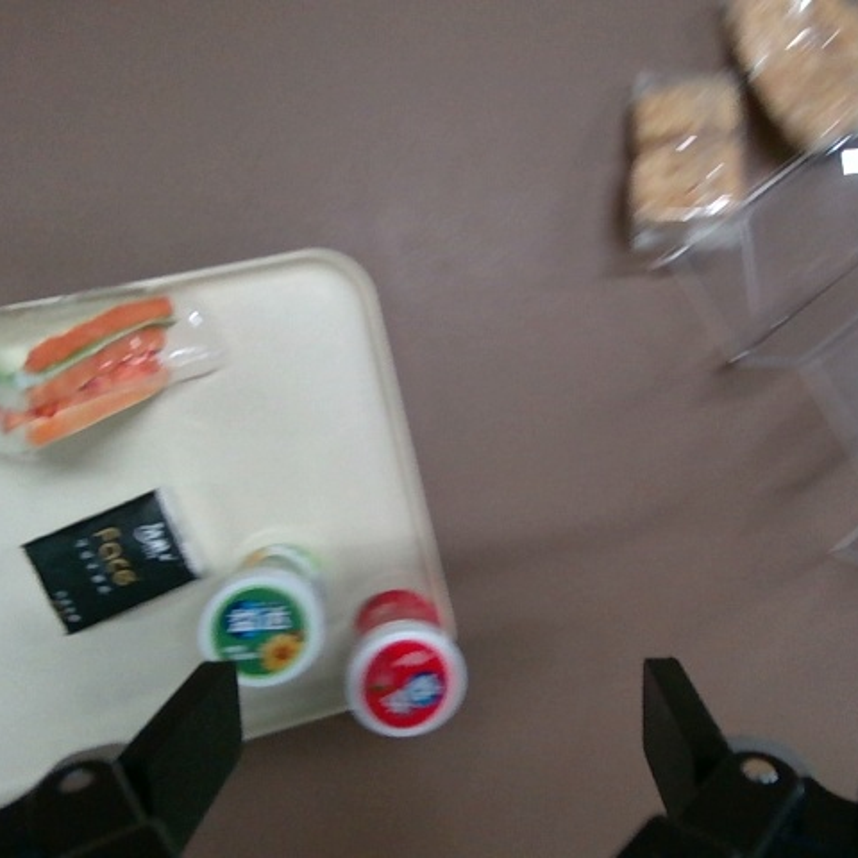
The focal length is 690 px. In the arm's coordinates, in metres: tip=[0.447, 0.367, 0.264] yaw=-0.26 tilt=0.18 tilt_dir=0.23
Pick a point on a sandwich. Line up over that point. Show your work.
Sandwich: at (11, 379)
Going straight down, the gripper lands at: (406, 501)
Gap right in the image ≈ -0.166 m
Gap up in the image ≈ 0.074 m
Image right, in the arm's axes = (cos(yaw), sin(yaw)) = (cos(-0.26), sin(-0.26)) = (0.966, -0.257)
Image up, in the arm's axes = (-sin(yaw), cos(yaw)) = (0.257, 0.966)
Move = gap right × image right + gap up × image up = -0.166 × (0.966, -0.257) + 0.074 × (0.257, 0.966) = (-0.141, 0.114) m
Goal = tip + move = (0.447, 0.367) + (-0.141, 0.114) = (0.306, 0.481) m
Distance to move = √((-0.141)² + 0.114²) = 0.181 m
Lined up before moving (within 0.02 m)? 0.181 ≥ 0.02, so no
